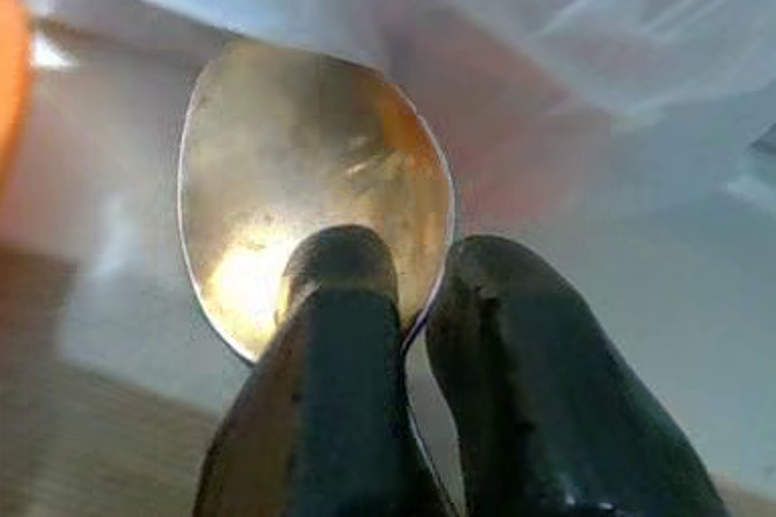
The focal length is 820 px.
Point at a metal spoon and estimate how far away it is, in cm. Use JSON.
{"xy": [314, 180], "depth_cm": 12.0}
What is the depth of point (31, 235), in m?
0.12
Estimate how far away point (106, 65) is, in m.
0.15
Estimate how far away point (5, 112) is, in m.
0.12
